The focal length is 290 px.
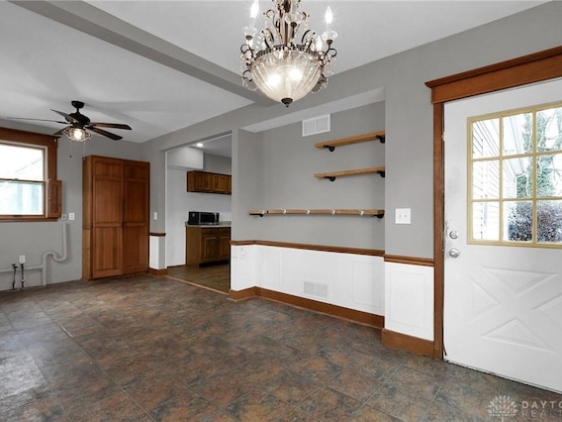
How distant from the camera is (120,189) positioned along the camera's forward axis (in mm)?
5602

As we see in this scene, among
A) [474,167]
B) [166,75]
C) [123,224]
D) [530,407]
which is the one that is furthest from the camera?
[123,224]

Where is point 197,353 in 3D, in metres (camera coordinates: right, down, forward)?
(-0.73, 1.25, 2.55)

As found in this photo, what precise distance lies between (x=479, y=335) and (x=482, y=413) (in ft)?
2.17

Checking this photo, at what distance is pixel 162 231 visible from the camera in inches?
228

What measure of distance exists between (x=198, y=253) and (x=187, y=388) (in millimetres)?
4710

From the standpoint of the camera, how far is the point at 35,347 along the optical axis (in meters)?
2.66

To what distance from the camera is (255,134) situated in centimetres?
438

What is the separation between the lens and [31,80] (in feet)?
10.7

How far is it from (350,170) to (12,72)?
3.78 meters

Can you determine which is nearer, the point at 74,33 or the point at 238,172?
the point at 74,33

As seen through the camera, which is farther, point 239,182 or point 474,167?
point 239,182

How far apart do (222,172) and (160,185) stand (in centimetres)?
194

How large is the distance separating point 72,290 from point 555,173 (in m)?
6.06

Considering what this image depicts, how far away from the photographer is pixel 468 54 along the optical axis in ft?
7.71

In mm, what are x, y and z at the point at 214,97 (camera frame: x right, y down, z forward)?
(-869, -1475, 3785)

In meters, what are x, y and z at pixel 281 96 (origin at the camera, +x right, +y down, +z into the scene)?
(0.00, -0.66, 1.67)

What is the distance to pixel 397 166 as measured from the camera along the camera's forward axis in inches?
106

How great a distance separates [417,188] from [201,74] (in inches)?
92.7

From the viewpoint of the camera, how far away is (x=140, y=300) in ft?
13.5

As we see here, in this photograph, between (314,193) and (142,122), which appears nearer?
(314,193)

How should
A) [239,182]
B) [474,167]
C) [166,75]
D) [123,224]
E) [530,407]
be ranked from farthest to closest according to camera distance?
[123,224] > [239,182] > [166,75] > [474,167] > [530,407]

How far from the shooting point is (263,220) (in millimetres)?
4316
